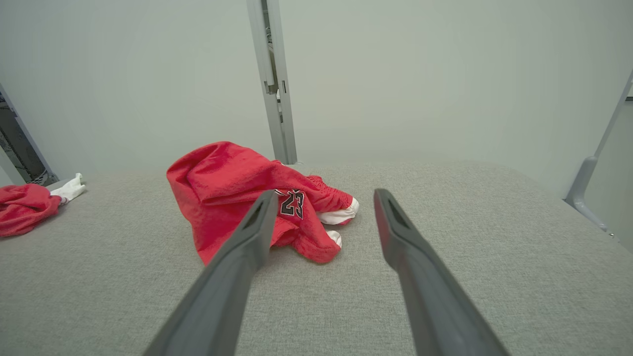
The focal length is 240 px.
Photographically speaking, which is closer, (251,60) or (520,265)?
(520,265)

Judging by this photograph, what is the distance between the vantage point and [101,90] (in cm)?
77.8

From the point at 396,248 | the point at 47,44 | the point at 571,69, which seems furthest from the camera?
the point at 47,44

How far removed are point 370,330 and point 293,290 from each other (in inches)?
3.17

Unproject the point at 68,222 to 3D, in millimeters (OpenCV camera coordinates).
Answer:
(-395, 73, 373)

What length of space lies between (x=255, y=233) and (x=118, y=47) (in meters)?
0.94

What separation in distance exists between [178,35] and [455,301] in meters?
0.87

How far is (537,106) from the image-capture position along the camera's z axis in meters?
0.68

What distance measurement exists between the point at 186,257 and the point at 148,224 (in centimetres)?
11.2

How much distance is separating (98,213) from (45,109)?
0.82 metres

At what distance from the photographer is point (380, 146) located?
778 millimetres

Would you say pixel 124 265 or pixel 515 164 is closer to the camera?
pixel 124 265

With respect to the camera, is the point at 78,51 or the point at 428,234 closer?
the point at 428,234

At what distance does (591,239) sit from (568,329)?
15.7 cm

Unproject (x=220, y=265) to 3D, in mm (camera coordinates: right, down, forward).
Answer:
(-28, 26, 71)

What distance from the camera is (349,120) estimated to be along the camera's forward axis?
75.0cm

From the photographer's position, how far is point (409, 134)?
752 millimetres

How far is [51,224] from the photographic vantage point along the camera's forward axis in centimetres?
37.4

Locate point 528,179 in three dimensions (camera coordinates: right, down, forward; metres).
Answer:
(0.371, 0.004, 0.421)

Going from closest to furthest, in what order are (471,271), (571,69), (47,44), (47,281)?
(471,271) < (47,281) < (571,69) < (47,44)

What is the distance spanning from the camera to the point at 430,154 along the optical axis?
77.4cm

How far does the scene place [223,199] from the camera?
9.85 inches

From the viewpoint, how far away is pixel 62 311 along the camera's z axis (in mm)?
241
